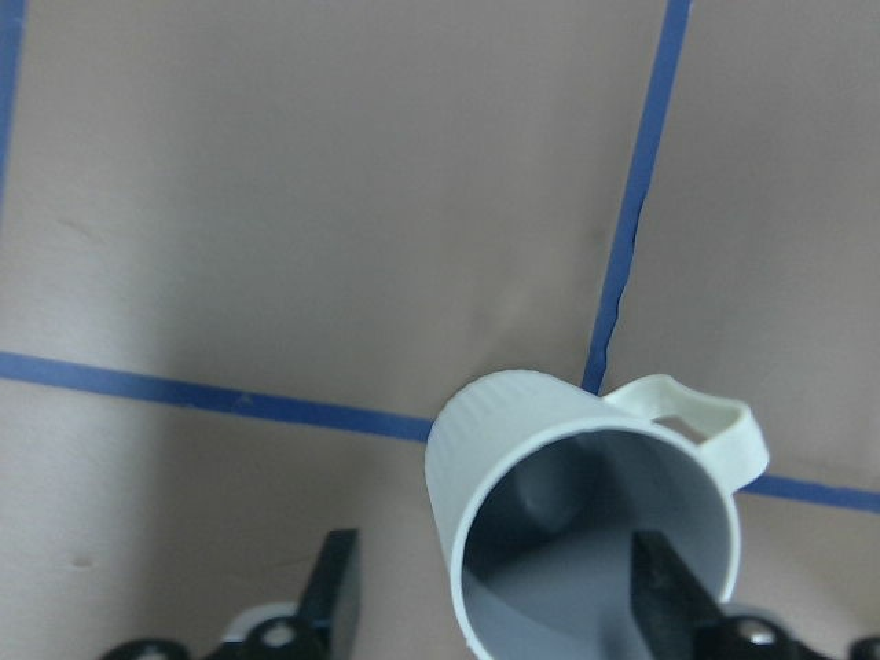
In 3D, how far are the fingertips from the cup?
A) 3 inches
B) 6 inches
B)
